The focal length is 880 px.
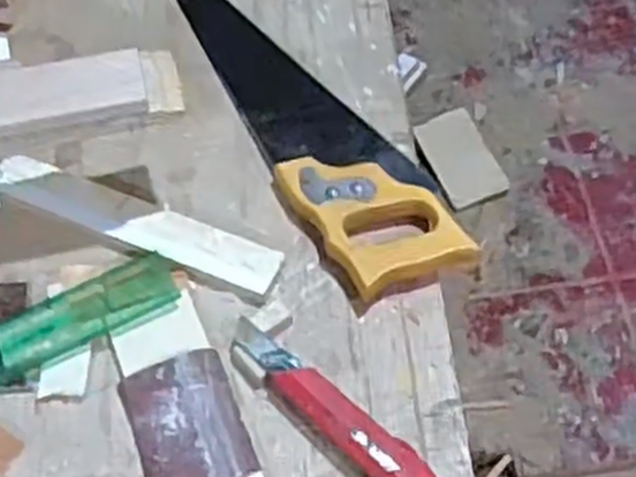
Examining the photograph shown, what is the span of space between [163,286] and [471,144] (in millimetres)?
970

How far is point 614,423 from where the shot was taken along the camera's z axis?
3.943 feet

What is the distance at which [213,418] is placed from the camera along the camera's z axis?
22.84 inches

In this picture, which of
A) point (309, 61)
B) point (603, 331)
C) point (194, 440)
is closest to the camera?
point (194, 440)

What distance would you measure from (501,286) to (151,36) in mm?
738

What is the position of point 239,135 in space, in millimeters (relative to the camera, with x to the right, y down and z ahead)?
(-64, -83, 743)

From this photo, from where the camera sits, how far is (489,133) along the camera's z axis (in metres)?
1.554

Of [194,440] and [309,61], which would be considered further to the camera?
[309,61]

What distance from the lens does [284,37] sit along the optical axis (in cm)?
82.2

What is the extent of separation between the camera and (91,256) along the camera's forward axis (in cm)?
67.7

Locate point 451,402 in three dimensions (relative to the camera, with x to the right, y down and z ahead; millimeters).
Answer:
(93, 114, 595)

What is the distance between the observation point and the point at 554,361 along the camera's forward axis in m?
1.273

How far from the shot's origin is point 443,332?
630mm

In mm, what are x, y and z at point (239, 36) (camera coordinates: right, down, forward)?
(-70, -182, 828)

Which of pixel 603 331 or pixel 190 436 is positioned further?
pixel 603 331

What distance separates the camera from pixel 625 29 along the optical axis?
171.2 centimetres

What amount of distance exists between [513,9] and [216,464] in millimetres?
1418

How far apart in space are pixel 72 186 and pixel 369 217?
0.750ft

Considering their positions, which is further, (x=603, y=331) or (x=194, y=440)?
(x=603, y=331)

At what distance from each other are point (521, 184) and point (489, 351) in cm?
33.2

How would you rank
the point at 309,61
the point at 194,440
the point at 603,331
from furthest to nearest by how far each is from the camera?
the point at 603,331
the point at 309,61
the point at 194,440

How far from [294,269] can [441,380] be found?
0.462ft

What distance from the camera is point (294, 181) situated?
69.0 centimetres
